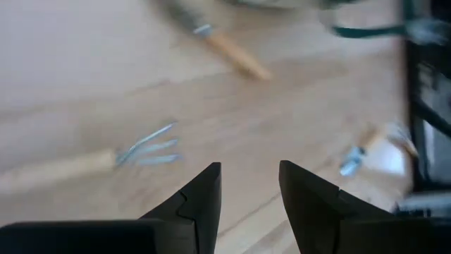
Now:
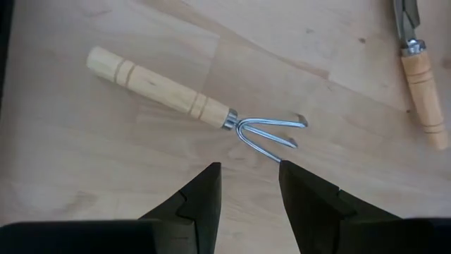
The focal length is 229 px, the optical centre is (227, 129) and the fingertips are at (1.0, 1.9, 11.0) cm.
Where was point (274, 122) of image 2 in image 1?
[153, 134]
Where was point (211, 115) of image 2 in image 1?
[100, 164]
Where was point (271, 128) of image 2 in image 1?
[154, 139]
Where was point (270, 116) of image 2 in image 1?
[147, 134]
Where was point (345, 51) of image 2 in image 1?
[167, 58]
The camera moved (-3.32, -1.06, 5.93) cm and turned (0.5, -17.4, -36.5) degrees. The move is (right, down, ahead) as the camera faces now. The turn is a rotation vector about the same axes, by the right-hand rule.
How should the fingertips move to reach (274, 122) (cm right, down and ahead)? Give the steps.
In image 1: (153, 134)
Lens distortion: small
With the camera's turn undone = (153, 134) rotated by (-0.5, 17.4, 36.5) degrees = (231, 114)
Shift in x = 231 - 274 = -43 px
Pixels from centre = 231 - 227 = 4 px
Depth = (focal length * move right - pixels from centre * move ahead) / shift = (229 * (-3.32) - 4 * 5.93) / (-43) = (-760.28 - 23.72) / (-43) = -784 / (-43) = 18.2 cm
Right of the camera = (x - centre x) * depth / focal length = (274 - 227) * 18.2 / 229 = 3.7 cm
Down from the camera = (y - centre y) * depth / focal length = (122 - 129) * 18.2 / 229 = -0.6 cm
From the fingertips = (right, down, depth) - fingertips = (3.7, -0.6, 18.2) - (1.0, 1.9, 11.0) = (2.7, -2.5, 7.2) cm
If I closed now, would that point be between the fingertips? no
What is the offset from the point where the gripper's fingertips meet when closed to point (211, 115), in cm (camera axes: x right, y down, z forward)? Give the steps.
In image 1: (100, 164)
Lens distortion: small
With the camera's turn undone = (100, 164) rotated by (-0.5, 17.4, 36.5) degrees = (179, 109)
Shift in x = 179 - 211 = -32 px
Pixels from centre = 179 - 227 = -48 px
Depth = (focal length * move right - pixels from centre * move ahead) / shift = (229 * (-3.32) - (-48) * 5.93) / (-32) = (-760.28 - (-284.64)) / (-32) = -475.64 / (-32) = 14.9 cm
Right of the camera = (x - centre x) * depth / focal length = (211 - 227) * 14.9 / 229 = -1.0 cm
Down from the camera = (y - centre y) * depth / focal length = (115 - 129) * 14.9 / 229 = -0.9 cm
From the fingertips = (right, down, depth) - fingertips = (-1.0, -0.9, 14.9) - (1.0, 1.9, 11.0) = (-2.0, -2.8, 3.9) cm
If I closed now, would that point be between the fingertips? no
